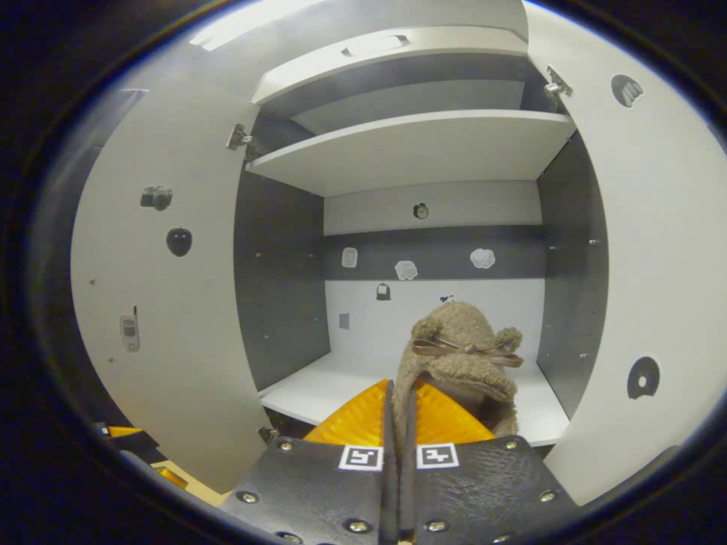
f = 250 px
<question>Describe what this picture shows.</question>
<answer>A gripper with orange fingers holds a fuzzy brown item with a ribbon bow in front of an open white and grey cabinet decorated with stickers.</answer>
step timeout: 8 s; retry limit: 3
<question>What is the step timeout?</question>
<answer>8 seconds</answer>
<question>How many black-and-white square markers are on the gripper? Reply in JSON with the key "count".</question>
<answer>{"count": 2}</answer>
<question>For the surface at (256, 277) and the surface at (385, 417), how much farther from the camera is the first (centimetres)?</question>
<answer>29.7 centimeters</answer>
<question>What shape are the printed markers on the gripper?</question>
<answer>The printed markers are square.</answer>
